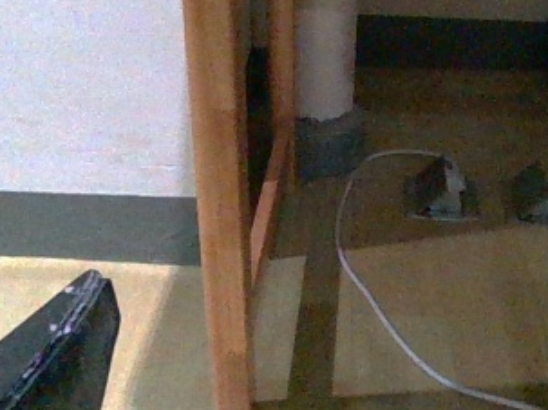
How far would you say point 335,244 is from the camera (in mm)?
938

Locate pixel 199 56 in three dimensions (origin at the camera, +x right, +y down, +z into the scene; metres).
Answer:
(-0.050, -0.102, 0.497)

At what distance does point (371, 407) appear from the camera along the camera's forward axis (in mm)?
745

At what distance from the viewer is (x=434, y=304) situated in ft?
2.775

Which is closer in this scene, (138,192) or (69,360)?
(69,360)

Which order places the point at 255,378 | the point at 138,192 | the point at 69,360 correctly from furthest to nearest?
the point at 138,192 → the point at 255,378 → the point at 69,360

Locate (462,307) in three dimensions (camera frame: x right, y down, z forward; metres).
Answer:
(0.221, 0.121, 0.838)

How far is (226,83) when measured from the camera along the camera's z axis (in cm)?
51.0

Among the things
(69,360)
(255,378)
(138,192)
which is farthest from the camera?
(138,192)

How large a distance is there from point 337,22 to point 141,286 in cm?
41.9

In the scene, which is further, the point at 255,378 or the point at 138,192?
the point at 138,192

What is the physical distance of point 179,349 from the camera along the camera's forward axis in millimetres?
827

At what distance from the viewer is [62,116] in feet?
2.949

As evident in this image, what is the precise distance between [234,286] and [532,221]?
49.8cm

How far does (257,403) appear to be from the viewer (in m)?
0.756

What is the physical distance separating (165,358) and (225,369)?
6.60 inches

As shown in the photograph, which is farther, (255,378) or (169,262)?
(169,262)

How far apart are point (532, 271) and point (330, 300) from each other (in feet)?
0.838

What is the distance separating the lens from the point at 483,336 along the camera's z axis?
802mm

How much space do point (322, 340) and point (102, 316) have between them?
2.417 ft

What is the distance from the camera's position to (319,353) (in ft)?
2.641

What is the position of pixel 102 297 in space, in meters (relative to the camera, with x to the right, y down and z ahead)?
(-0.022, 0.012, 0.099)

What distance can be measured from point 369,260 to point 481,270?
0.140 m
